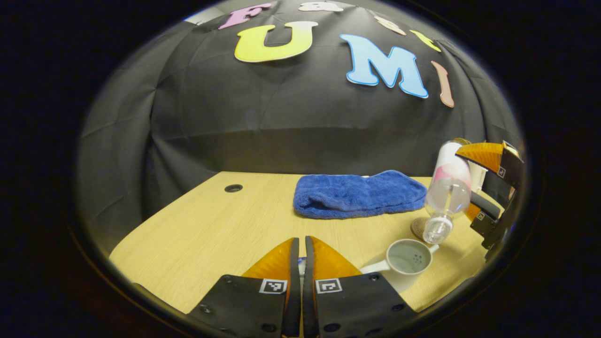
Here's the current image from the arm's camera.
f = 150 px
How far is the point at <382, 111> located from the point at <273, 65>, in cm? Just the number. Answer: 46.2
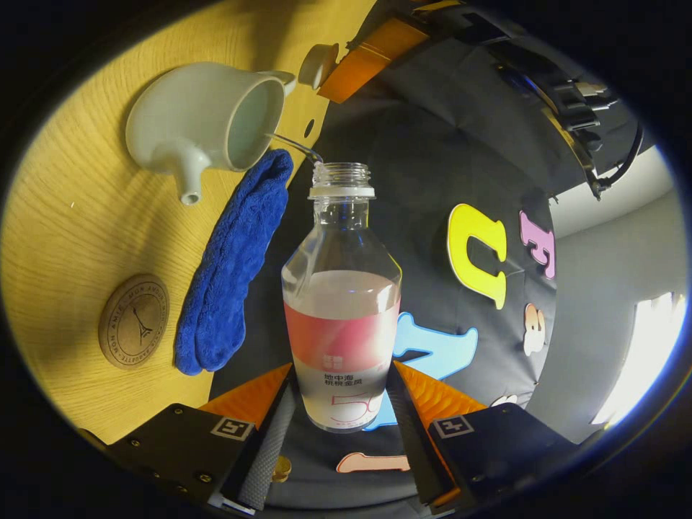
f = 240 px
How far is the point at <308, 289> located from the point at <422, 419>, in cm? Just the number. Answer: 8.1
